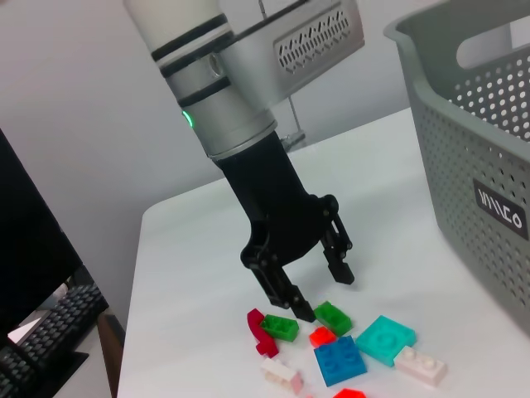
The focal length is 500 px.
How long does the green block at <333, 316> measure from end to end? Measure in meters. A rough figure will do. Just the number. 0.03
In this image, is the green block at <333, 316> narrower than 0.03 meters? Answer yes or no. Yes
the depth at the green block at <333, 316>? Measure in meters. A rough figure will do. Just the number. 0.41
